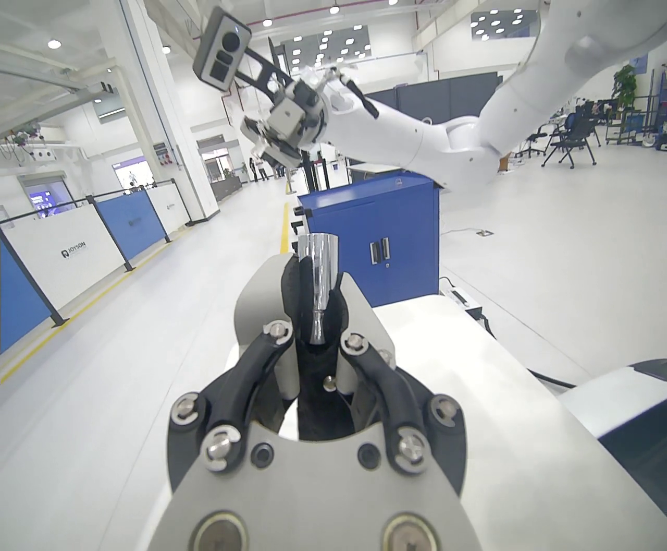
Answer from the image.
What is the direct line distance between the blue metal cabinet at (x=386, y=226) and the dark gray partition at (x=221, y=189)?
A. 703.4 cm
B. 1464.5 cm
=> A. 703.4 cm
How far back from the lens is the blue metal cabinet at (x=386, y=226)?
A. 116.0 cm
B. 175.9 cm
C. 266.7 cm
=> A. 116.0 cm
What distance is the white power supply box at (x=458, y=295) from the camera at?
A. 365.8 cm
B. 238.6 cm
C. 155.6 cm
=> C. 155.6 cm
